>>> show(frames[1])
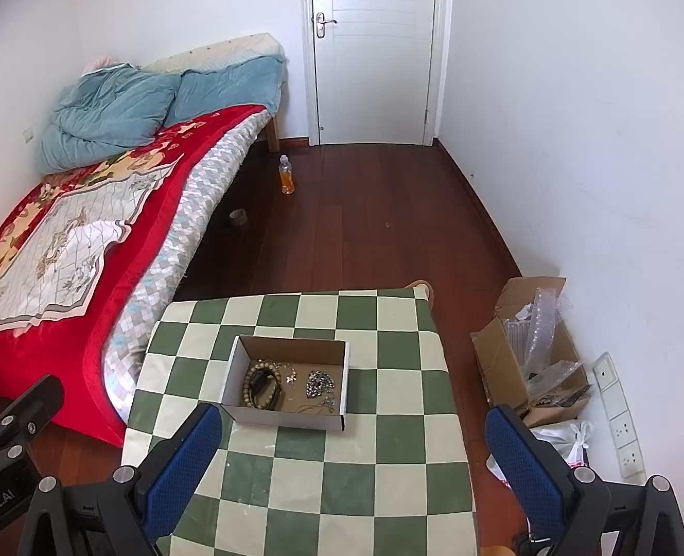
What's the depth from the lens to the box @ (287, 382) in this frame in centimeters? 47.9
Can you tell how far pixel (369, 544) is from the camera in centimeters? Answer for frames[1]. 30.2
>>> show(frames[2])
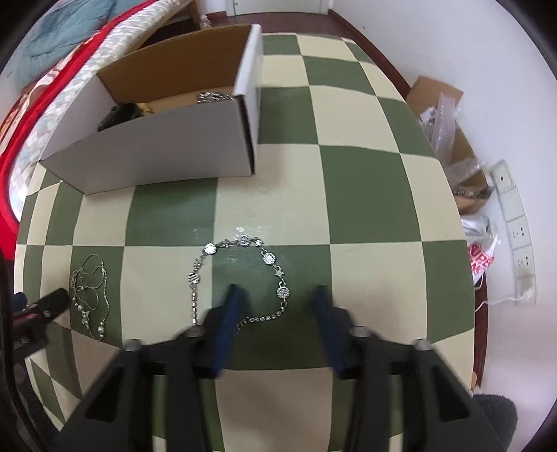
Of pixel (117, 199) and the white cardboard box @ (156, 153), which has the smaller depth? white cardboard box @ (156, 153)
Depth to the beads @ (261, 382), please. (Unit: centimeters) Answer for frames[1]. 46.4
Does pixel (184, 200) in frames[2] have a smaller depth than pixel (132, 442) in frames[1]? Yes
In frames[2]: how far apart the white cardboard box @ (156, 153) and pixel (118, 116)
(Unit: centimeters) 9.8
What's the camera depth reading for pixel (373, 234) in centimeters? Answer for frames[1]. 143.0
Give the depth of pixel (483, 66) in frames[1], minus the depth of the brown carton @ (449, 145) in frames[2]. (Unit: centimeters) 71.7
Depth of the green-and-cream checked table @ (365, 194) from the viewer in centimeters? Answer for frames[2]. 14.0
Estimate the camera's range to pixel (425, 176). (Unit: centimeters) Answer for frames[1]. 184.7
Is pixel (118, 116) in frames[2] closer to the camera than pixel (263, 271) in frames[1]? Yes
